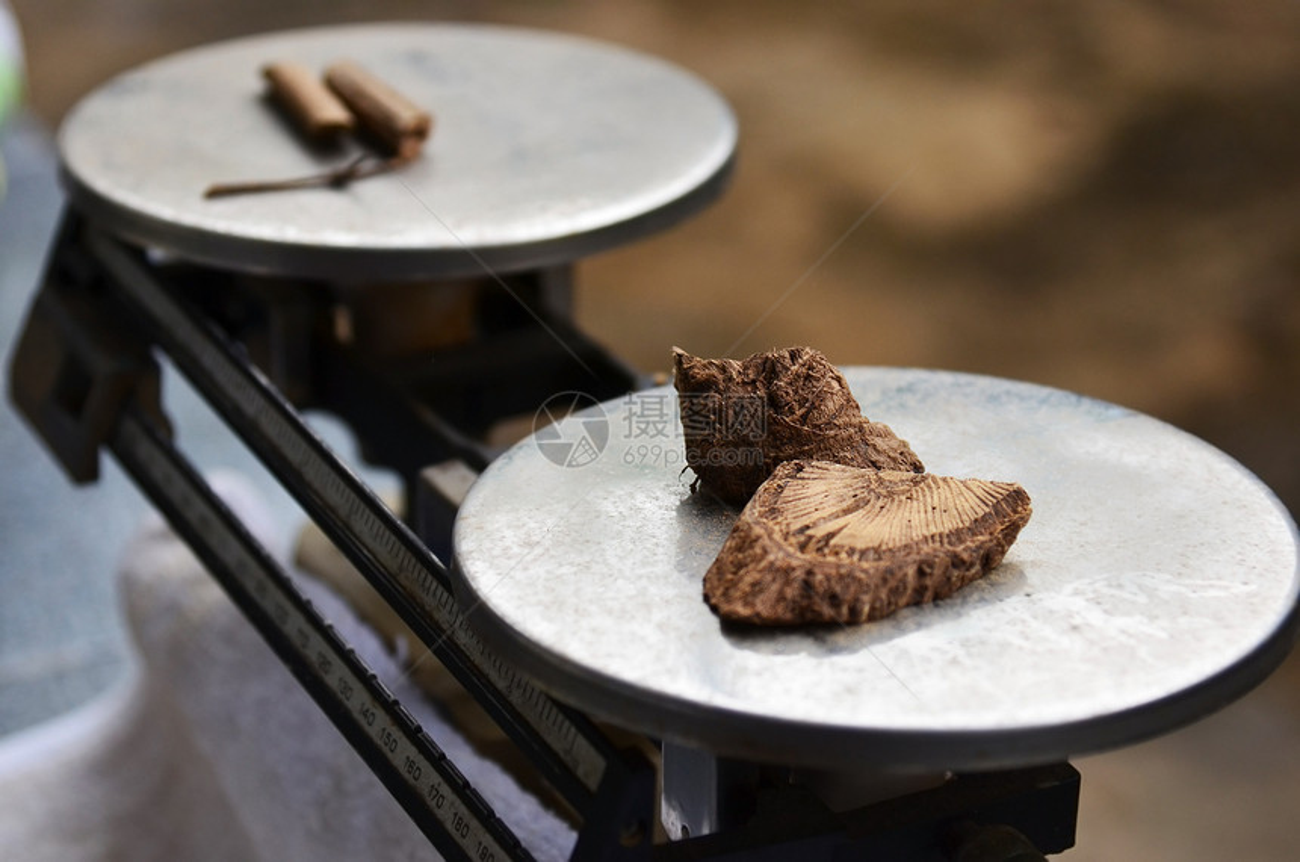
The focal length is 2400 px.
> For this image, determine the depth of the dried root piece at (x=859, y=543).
15 inches, roughly.
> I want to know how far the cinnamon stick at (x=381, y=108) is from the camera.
The camera is 21 inches from the cinnamon stick at (x=381, y=108).
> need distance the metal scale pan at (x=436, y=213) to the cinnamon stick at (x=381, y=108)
Around 2 inches.
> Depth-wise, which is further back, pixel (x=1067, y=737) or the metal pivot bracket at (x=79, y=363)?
I think the metal pivot bracket at (x=79, y=363).
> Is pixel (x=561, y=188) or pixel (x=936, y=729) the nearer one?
I'd say pixel (x=936, y=729).
